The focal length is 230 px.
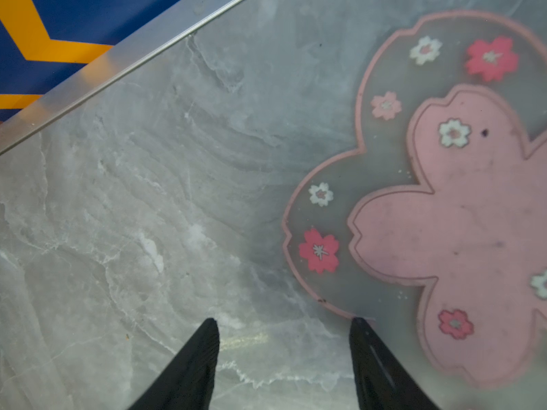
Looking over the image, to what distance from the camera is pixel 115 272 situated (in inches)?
5.65

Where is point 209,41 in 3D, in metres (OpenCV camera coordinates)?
(-0.033, -0.080, 0.120)

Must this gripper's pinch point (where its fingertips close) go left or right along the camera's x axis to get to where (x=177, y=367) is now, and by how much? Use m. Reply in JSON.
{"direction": "left", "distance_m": 0.033}

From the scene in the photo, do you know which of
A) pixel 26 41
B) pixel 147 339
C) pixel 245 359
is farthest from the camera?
pixel 26 41

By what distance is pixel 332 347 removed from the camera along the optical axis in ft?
0.330

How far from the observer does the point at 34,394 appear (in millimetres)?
170

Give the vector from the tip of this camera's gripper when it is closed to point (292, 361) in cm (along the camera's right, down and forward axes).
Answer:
(0.4, 1.8, 1.1)

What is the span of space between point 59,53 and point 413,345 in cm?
27.0

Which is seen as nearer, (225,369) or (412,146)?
(412,146)

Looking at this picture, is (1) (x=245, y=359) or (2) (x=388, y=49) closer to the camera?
(2) (x=388, y=49)

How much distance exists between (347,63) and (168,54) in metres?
0.098

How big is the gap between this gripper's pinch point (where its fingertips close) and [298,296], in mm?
15

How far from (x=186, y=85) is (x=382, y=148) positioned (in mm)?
105

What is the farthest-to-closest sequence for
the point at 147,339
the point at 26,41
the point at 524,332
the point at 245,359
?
the point at 26,41, the point at 147,339, the point at 245,359, the point at 524,332

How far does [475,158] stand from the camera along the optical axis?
0.268 feet

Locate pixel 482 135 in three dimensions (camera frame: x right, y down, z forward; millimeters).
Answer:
(77, -24, 81)

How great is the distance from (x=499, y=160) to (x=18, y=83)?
30.6 cm

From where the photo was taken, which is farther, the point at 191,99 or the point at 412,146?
the point at 191,99

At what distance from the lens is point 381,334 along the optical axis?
0.093m

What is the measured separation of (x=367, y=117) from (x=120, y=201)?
14.3 centimetres

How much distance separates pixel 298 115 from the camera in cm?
10.5

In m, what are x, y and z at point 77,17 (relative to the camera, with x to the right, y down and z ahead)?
(-0.125, -0.112, 0.150)

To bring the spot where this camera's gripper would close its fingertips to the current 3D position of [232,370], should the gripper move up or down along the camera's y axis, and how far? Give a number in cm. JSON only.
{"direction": "down", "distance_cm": 2.8}

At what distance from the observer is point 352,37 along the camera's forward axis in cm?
9.6

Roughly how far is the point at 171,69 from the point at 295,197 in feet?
0.320

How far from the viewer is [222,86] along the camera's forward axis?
118mm

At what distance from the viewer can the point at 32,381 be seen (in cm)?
17.0
